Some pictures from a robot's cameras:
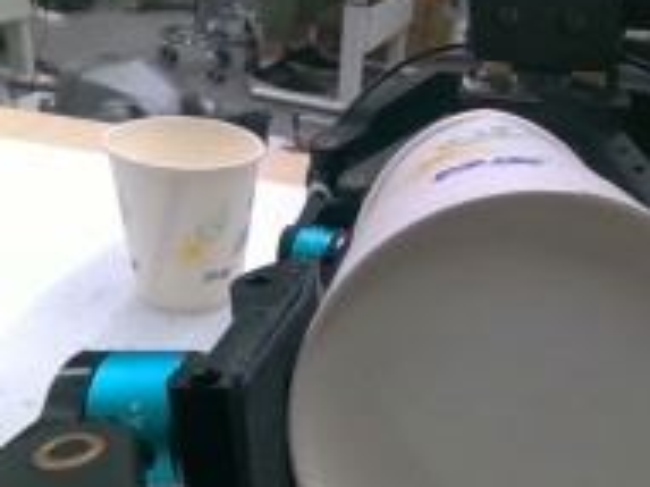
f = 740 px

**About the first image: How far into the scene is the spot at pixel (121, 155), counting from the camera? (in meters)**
0.347

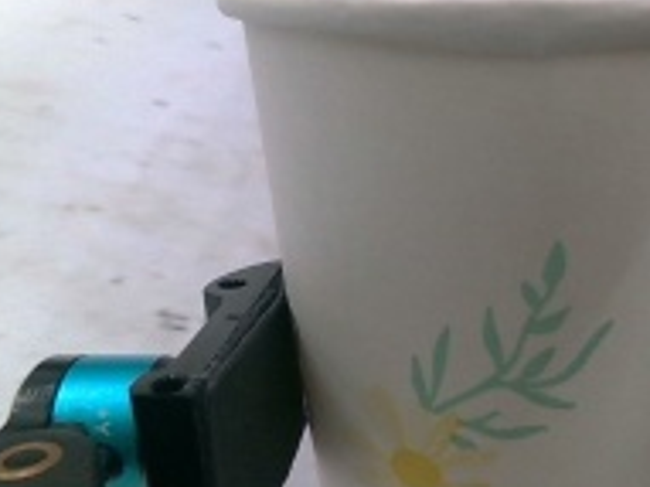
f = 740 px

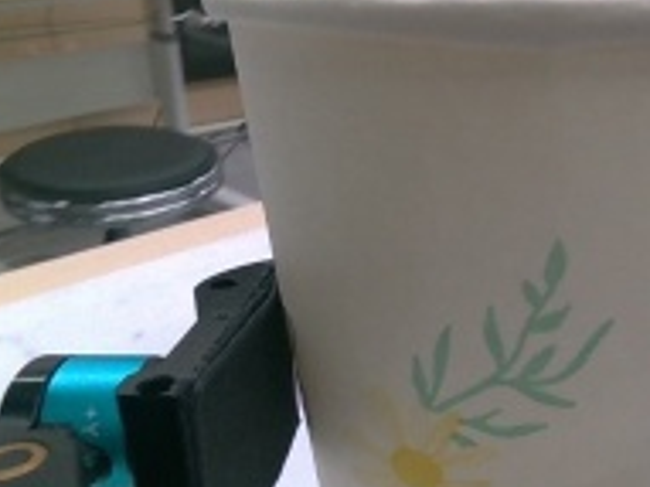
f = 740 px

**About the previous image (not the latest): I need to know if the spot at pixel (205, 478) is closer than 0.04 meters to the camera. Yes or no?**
No.

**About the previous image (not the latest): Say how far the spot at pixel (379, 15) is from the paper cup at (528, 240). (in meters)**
0.023

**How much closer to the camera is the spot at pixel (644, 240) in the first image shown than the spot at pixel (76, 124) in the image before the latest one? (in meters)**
0.176

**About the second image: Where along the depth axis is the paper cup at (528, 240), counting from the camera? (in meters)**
0.066

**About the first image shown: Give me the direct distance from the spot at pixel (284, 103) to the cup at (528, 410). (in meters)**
2.708

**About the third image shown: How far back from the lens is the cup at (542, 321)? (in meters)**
0.069

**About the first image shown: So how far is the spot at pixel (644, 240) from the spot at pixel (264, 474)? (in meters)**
0.049

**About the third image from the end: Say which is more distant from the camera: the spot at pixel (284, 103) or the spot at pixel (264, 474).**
spot at pixel (284, 103)

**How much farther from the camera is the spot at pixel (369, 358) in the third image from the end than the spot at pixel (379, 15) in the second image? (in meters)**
0.020

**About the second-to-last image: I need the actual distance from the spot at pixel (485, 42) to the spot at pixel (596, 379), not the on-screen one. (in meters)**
0.035

